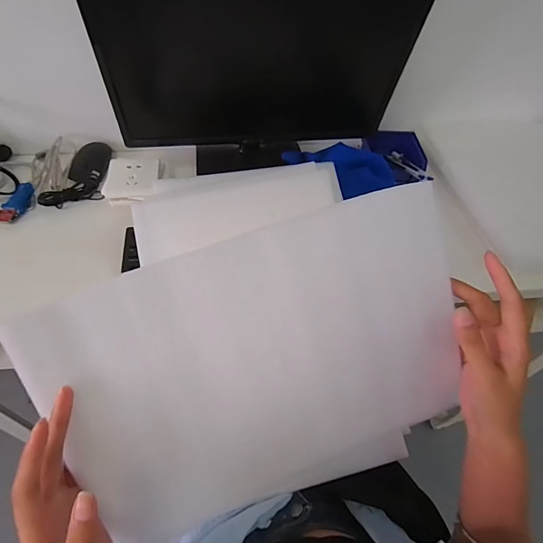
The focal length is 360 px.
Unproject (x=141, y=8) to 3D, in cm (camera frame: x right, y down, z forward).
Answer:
(-19.3, -39.1, 51.7)

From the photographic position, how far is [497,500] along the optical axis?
34.6 cm

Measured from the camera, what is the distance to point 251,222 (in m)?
0.490

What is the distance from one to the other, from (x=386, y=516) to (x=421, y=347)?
20.3 centimetres

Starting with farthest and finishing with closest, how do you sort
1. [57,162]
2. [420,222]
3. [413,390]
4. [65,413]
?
[57,162]
[413,390]
[420,222]
[65,413]

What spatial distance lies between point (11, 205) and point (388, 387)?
62.1 centimetres

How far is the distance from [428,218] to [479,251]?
33.3 cm

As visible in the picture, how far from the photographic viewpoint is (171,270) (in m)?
0.296

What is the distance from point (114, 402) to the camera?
29.0 cm

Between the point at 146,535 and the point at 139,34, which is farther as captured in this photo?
the point at 139,34

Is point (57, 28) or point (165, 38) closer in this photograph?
point (165, 38)

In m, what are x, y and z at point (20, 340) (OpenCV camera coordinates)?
(-0.188, 0.052, 0.258)

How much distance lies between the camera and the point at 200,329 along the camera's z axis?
0.306m

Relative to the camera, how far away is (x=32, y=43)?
2.015 ft

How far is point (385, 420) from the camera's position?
0.399 meters

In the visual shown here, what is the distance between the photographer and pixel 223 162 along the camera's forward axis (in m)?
0.690

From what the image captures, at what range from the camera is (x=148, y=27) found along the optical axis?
534mm

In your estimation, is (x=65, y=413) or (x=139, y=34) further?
(x=139, y=34)

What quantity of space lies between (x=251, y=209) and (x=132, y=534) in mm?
376

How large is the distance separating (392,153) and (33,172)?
2.238 feet

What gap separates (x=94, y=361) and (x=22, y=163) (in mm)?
566

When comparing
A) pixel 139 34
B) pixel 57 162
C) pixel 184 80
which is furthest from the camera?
pixel 57 162

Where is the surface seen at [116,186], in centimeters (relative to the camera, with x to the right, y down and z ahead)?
(-26.1, -14.3, 58.5)
